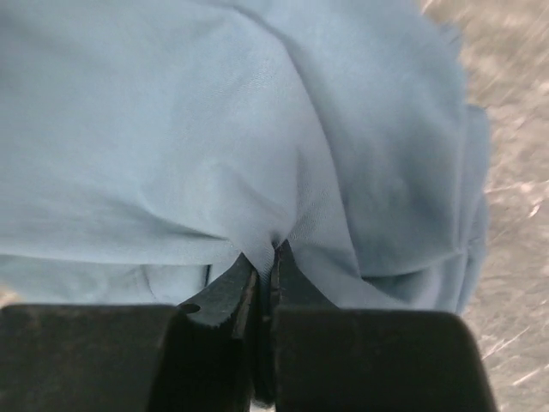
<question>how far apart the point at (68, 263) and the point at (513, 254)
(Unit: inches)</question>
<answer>12.1</answer>
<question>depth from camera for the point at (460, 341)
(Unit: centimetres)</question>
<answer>3.2</answer>
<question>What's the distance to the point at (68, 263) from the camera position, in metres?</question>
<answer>0.214</answer>
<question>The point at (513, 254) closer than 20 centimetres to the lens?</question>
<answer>No</answer>
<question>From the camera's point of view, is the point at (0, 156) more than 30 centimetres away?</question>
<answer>No</answer>
